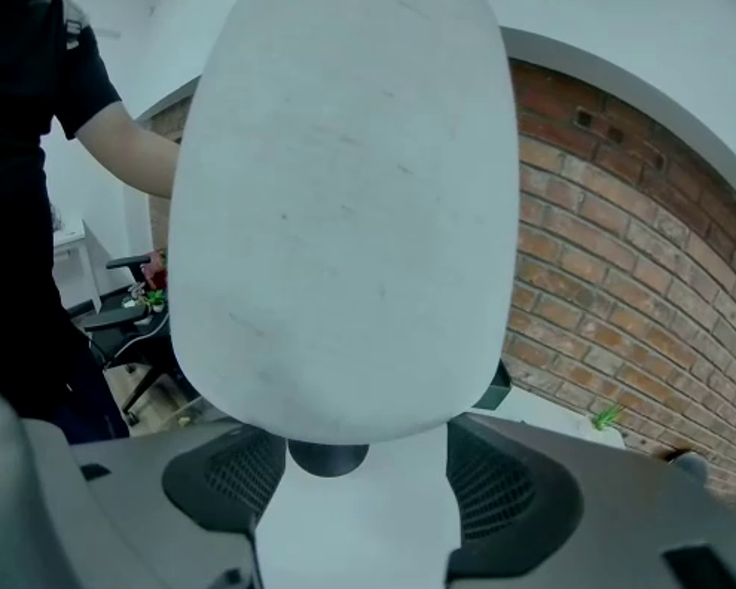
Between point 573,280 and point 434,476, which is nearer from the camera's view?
point 434,476

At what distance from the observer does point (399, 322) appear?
5.5 centimetres

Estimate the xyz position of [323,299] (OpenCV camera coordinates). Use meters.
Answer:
(-0.010, 0.001, 0.052)

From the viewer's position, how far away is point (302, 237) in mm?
48

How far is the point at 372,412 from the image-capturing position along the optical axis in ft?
0.200

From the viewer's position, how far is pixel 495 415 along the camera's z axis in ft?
1.328

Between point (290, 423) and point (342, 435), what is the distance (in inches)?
0.65

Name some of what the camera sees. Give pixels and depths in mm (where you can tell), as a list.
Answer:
- stem (327,458)
- shade (342,194): 46 mm

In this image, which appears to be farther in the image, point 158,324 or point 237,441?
point 158,324

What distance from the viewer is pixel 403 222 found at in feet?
0.161

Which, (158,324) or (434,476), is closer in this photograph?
(434,476)

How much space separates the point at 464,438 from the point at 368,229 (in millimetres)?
76

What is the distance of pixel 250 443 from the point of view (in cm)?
6.0

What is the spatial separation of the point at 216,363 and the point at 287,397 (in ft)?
0.082

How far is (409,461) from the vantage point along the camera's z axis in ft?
0.985

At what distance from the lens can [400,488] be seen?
0.853ft

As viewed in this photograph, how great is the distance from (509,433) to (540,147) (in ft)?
1.785

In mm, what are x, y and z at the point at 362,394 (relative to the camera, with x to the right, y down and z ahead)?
(-2, 28, 59)
